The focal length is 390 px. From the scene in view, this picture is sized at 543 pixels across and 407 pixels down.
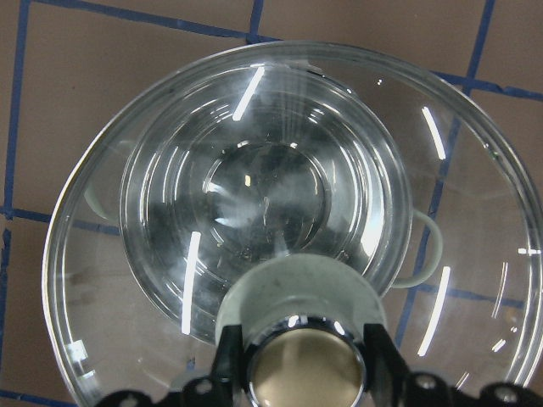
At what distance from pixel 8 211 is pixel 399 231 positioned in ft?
1.409

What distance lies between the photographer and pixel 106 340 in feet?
0.710

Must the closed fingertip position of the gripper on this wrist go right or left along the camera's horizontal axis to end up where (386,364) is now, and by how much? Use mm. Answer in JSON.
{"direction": "right", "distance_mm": 24}

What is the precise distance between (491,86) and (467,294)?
0.236m

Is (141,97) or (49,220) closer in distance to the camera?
(141,97)

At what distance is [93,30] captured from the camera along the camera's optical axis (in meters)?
0.420

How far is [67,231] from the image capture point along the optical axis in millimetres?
180

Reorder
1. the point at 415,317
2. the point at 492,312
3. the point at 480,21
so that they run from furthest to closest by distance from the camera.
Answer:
the point at 415,317, the point at 492,312, the point at 480,21

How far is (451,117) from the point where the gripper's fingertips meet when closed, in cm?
12.0

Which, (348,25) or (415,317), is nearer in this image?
(348,25)

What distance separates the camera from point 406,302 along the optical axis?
47.7 cm

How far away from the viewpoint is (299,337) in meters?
0.130

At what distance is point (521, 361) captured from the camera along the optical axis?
192 millimetres

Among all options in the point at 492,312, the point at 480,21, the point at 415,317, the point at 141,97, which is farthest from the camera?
the point at 415,317

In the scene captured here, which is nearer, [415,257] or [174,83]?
[174,83]

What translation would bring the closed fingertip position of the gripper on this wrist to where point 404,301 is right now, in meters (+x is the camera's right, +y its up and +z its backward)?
(0.147, -0.059, -0.316)

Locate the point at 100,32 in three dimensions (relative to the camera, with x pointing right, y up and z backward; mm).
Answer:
(-184, 185, -420)

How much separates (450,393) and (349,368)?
0.111 ft

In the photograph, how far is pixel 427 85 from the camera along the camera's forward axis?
0.172m

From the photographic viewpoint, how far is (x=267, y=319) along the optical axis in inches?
5.41

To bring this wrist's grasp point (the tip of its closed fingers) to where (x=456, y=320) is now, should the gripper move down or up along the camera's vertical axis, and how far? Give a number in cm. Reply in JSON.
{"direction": "down", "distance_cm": 7.5}

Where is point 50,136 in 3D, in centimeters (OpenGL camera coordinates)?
(-24.8, 7.7, -43.9)

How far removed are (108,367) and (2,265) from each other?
337mm

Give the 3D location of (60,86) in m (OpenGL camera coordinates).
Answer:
(-0.232, 0.130, -0.430)

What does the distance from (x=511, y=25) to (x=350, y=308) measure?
1.377ft

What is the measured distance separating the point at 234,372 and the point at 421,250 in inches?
15.35

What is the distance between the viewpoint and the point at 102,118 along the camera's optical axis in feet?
1.431
